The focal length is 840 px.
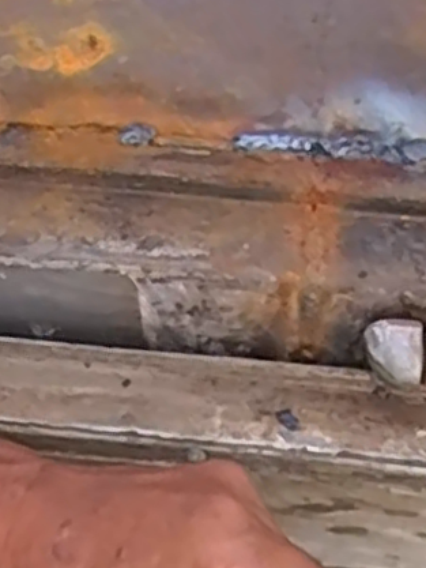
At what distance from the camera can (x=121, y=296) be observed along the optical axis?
1.222ft

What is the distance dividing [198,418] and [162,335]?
0.173ft

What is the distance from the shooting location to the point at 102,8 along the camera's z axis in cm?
42.3

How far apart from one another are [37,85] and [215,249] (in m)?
0.117

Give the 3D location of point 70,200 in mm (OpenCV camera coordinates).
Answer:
(-64, -38, 373)

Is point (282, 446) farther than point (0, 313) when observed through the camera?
No

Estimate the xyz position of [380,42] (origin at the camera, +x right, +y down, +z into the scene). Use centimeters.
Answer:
(8.0, -11.6, 40.1)

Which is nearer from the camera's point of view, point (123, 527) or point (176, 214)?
point (123, 527)

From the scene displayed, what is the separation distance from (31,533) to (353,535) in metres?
0.161

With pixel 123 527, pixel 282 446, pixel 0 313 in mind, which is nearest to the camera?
pixel 123 527

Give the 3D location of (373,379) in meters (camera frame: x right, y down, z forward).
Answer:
(0.070, 0.041, 0.375)

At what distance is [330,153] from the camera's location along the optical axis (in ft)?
1.205

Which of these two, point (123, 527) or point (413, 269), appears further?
point (413, 269)

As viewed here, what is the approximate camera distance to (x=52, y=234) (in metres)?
0.360

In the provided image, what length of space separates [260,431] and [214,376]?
3.4cm

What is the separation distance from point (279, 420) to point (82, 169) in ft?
0.454

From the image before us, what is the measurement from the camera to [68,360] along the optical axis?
1.237ft

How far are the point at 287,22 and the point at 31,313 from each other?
0.188 metres

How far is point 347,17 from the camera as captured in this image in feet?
1.348

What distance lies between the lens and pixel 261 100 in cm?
38.1

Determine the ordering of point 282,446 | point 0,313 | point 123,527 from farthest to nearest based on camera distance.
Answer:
point 0,313, point 282,446, point 123,527

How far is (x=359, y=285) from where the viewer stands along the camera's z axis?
35.5 centimetres

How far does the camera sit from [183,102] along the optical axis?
38.1 centimetres
